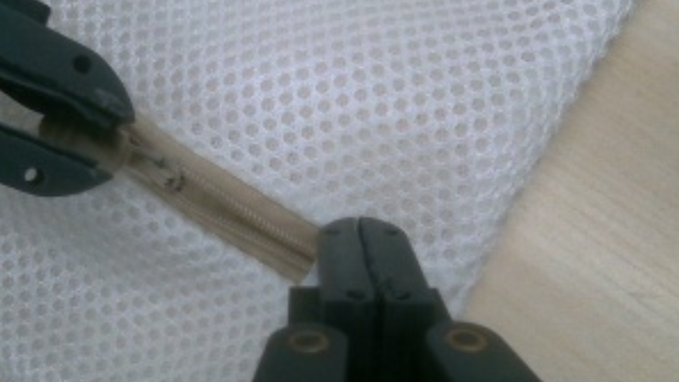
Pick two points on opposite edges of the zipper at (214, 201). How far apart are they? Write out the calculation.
True size: about 1.4 cm
Edges: (201, 223), (231, 175)
Size in the image = sqrt((231 - 201)^2 + (223 - 175)^2) = 57 px
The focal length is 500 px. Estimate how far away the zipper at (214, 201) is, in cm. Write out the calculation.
Depth = focal length * true size / size in the image = 500 * 1.4 / 57 = 12.3 cm
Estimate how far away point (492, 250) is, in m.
0.11
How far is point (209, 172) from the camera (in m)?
0.12
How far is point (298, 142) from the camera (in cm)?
11.9
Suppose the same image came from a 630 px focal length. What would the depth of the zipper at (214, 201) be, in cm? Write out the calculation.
Depth = focal length * true size / size in the image = 630 * 1.4 / 57 = 15.5 cm
